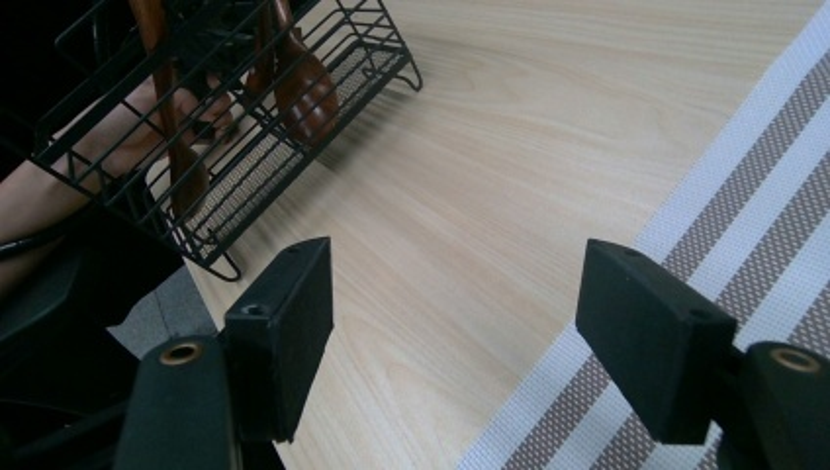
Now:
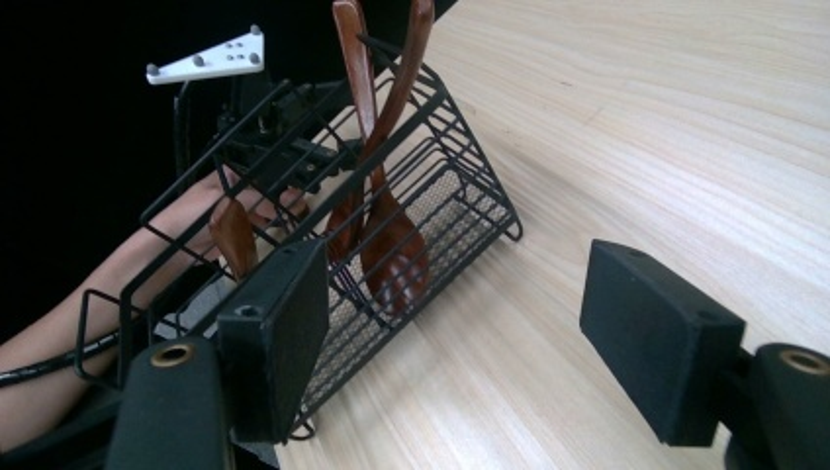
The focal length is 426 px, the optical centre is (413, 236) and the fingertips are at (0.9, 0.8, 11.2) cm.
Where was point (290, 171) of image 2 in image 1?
[211, 53]
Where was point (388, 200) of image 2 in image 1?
[293, 44]
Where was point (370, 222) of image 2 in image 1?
[280, 64]
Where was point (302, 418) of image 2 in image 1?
[219, 251]
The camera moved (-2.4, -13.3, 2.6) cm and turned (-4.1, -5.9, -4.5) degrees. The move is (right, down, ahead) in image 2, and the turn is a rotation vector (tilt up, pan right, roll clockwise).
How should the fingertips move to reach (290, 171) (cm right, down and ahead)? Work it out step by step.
Match in image 1: (211, 53)
Lens distortion: small
With the camera's turn undone = (211, 53) rotated by (4.1, 5.9, 4.5) degrees = (272, 10)
Shift in y = 10 - 171 = -161 px
Pixels from centre = 10 - 236 = -226 px
Depth = (focal length × move down - pixels from centre × move ahead) / shift = (426 × (-13.3) - (-226) × 2.6) / (-161) = (-5665.8 - (-587.6)) / (-161) = -5078.2 / (-161) = 31.5 cm
Right of the camera = (x - centre x) × depth / focal length = (290 - 413) × 31.5 / 426 = -9.1 cm
Down from the camera = (y - centre y) × depth / focal length = (171 - 236) × 31.5 / 426 = -4.8 cm
From the fingertips = (right, down, depth) - fingertips = (-9.1, -4.8, 31.5) - (0.9, 0.8, 11.2) = (-10.0, -5.6, 20.3) cm
Between the fingers? no
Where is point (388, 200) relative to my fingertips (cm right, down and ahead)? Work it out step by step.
Match in image 1: (293, 44)
Lens distortion: small
With the camera's turn undone = (293, 44) rotated by (4.1, 5.9, 4.5) degrees = (352, 3)
Shift in y = 3 - 200 = -197 px
Pixels from centre = 3 - 236 = -233 px
Depth = (focal length × move down - pixels from centre × move ahead) / shift = (426 × (-13.3) - (-233) × 2.6) / (-197) = (-5665.8 - (-605.8)) / (-197) = -5060 / (-197) = 25.7 cm
Right of the camera = (x - centre x) × depth / focal length = (388 - 413) × 25.7 / 426 = -1.5 cm
Down from the camera = (y - centre y) × depth / focal length = (200 - 236) × 25.7 / 426 = -2.2 cm
From the fingertips = (right, down, depth) - fingertips = (-1.5, -2.2, 25.7) - (0.9, 0.8, 11.2) = (-2.4, -3.0, 14.5) cm
Between the fingers? no
